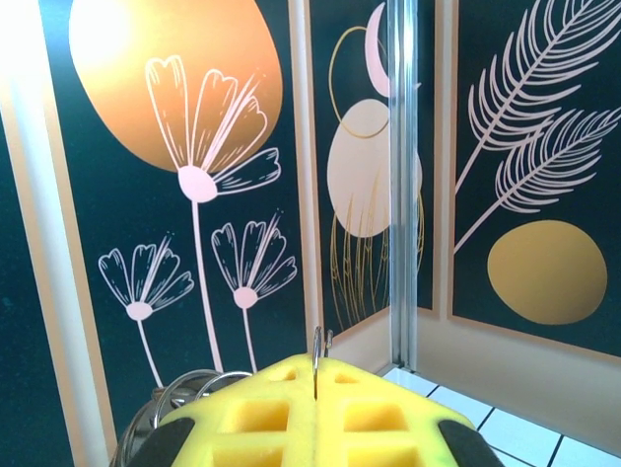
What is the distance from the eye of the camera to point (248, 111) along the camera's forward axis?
513 mm

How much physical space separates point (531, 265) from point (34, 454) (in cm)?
72.4

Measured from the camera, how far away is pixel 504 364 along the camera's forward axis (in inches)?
28.39

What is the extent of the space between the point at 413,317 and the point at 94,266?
63.9cm

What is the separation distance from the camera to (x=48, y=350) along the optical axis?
372 millimetres

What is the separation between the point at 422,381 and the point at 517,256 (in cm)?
29.3

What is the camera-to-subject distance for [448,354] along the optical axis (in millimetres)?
798

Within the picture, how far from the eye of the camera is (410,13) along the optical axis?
0.70 metres

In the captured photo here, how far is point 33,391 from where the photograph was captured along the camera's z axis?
1.200 ft

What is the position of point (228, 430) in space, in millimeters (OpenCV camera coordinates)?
(-14, 34, 66)

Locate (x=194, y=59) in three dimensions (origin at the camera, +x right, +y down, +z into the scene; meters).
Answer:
(-0.135, -0.201, 0.450)

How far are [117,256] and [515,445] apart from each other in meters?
0.61

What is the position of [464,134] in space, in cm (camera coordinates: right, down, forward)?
(27.4, -17.5, 69.4)

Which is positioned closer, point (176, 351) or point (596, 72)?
point (176, 351)

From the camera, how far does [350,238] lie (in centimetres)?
70.5

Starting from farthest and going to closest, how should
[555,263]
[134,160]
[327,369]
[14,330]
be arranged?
[555,263]
[134,160]
[14,330]
[327,369]

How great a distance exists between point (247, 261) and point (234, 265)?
23 millimetres

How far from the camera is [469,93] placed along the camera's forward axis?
0.68 meters

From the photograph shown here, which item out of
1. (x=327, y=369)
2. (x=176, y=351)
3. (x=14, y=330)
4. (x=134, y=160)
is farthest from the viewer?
(x=176, y=351)

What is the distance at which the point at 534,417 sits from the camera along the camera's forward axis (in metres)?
0.69

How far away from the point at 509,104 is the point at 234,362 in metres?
0.59

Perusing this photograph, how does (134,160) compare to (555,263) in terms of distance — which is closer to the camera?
(134,160)
